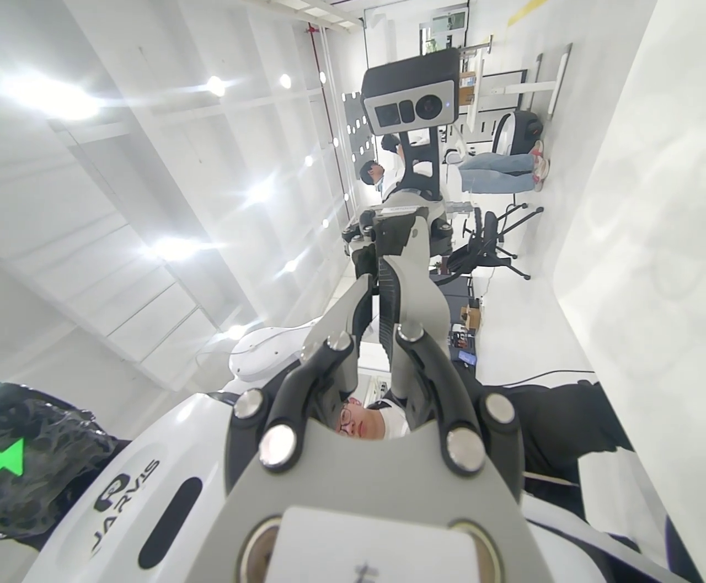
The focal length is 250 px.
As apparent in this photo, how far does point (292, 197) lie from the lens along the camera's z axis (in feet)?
14.15

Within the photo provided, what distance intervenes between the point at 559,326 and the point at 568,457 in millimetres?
1438

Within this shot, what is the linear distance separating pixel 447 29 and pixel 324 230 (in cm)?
446.2

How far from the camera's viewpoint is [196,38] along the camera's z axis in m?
2.76

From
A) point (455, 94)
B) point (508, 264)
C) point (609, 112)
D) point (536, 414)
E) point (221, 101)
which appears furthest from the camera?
point (221, 101)

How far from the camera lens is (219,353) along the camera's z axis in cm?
337.9

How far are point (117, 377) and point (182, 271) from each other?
1177mm

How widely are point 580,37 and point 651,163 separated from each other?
7.573 ft

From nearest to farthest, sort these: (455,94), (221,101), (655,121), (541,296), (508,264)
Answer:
(455,94), (655,121), (541,296), (508,264), (221,101)

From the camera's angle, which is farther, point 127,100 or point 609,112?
point 127,100

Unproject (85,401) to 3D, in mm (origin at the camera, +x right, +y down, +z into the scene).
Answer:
(-2575, 1152, 2185)

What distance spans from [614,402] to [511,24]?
15.234 ft

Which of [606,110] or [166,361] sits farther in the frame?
[166,361]

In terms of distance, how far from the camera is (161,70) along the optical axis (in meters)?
2.50

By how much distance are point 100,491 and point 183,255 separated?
3.26 meters

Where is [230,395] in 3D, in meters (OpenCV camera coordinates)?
(-0.243, 0.207, 0.415)

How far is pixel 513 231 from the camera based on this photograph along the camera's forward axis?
295.9 cm

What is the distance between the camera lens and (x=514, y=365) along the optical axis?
8.844 ft

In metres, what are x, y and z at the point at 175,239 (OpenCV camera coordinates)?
(-2.262, -0.379, 2.798)

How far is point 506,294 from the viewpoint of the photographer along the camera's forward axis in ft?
10.11

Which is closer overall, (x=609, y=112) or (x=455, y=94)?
(x=455, y=94)

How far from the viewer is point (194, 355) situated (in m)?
3.03

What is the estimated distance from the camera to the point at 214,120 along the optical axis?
3028 millimetres
